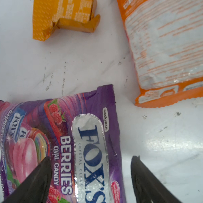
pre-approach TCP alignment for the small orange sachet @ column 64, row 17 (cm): left: 2.6, up: 10.5
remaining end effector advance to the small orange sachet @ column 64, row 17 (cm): 7.8
